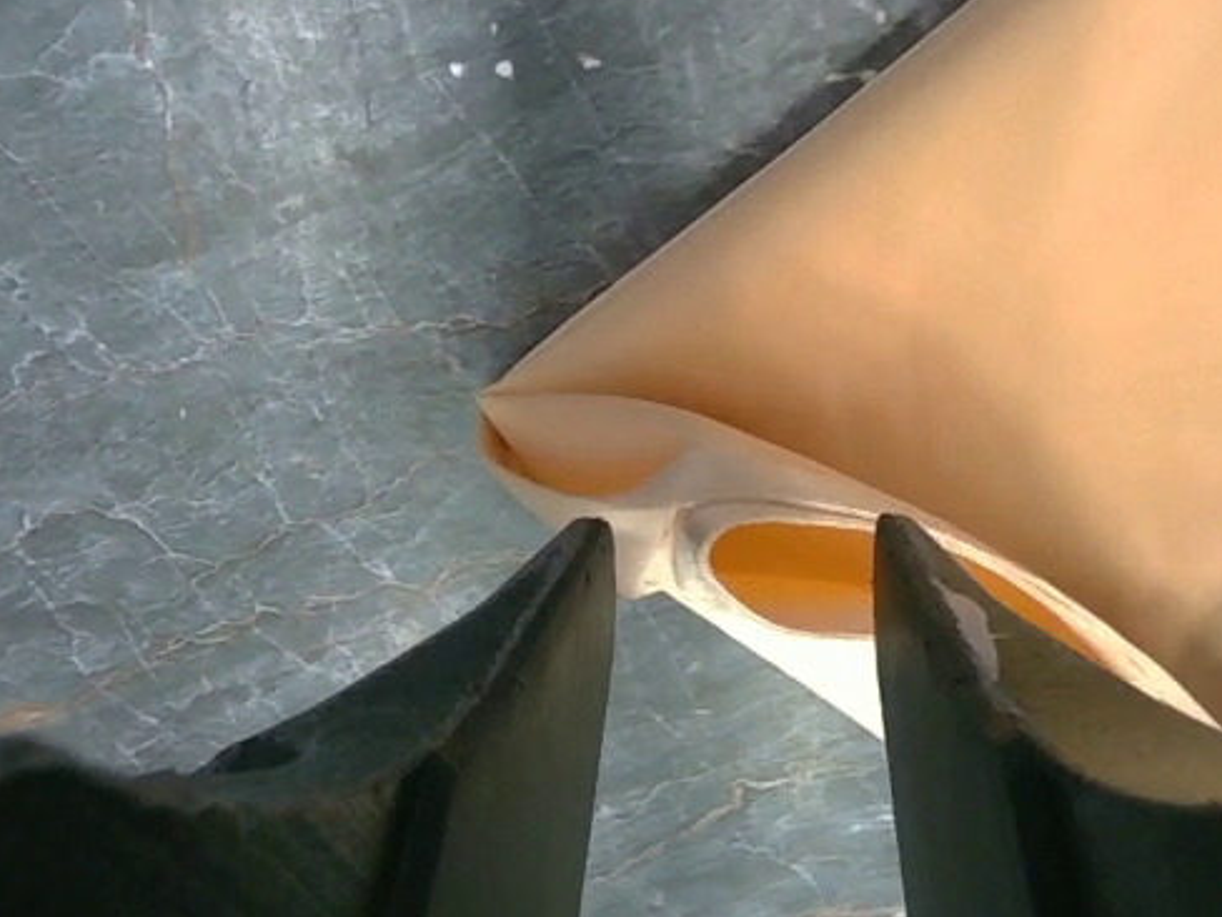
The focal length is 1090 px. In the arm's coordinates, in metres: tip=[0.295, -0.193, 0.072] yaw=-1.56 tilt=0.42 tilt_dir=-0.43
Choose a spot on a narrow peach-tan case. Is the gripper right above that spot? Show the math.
Narrow peach-tan case: at (1123, 311)
Where the gripper would land: (682, 354)
Offset right in the picture ≈ 0.087 m
Offset up in the picture ≈ 0.001 m
Picture right, in the arm's axes = (cos(yaw), sin(yaw)) = (cos(-1.56), sin(-1.56)) = (0.011, -1.000)
Picture up, in the arm's axes = (-sin(yaw), cos(yaw)) = (1.000, 0.011)
Move = offset right × picture right + offset up × picture up = 0.087 × (0.011, -1.000) + 0.001 × (1.000, 0.011) = (0.002, -0.087) m
Goal = tip + move = (0.295, -0.193) + (0.002, -0.087) = (0.297, -0.280) m
Distance to move = √(0.002² + (-0.087)²) = 0.087 m
Lined up (within 0.02 m)? 0.087 ≥ 0.02, so no
